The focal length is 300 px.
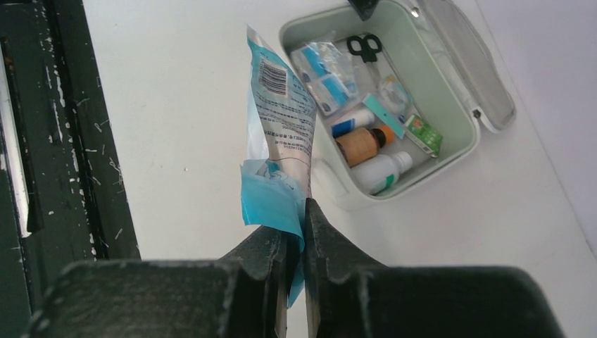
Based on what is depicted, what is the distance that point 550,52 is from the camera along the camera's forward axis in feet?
1.747

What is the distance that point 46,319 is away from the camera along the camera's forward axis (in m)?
0.031

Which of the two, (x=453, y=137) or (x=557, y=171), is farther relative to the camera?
(x=557, y=171)

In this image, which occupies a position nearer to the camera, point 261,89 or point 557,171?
point 261,89

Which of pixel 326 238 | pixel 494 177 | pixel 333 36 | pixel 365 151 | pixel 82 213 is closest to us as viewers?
pixel 326 238

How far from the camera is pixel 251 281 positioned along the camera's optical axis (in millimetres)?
37

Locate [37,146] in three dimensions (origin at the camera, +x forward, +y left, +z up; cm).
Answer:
(32.9, 28.9, 2.5)

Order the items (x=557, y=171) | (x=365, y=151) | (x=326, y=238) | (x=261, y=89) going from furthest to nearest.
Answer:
(x=557, y=171), (x=365, y=151), (x=261, y=89), (x=326, y=238)

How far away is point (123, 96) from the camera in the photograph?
370 mm

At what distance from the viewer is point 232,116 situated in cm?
40.5

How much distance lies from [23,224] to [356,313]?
0.403m

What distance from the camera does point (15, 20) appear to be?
354mm

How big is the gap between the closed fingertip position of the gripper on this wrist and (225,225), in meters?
0.238

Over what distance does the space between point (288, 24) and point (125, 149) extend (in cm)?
25.1

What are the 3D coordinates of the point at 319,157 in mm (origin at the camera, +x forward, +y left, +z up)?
(405, -24, 16)

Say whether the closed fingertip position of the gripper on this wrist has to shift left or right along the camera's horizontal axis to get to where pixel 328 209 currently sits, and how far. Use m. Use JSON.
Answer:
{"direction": "right", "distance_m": 0.039}

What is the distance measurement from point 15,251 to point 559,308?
2.449 ft

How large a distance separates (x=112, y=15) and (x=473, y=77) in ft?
1.646

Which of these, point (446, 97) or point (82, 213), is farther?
point (446, 97)

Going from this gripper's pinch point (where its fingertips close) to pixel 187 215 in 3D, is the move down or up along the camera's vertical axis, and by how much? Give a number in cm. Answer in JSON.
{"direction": "down", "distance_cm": 3.7}

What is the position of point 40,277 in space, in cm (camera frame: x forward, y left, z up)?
(30.0, 26.1, -10.9)

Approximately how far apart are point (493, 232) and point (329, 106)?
0.343 m

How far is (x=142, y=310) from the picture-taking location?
0.031m

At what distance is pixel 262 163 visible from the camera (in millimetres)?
123

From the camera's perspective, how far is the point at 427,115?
0.478 m

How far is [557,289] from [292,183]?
23.60 inches

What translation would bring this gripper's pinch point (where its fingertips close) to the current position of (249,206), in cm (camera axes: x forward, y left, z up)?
(-5.6, 1.4, 0.6)
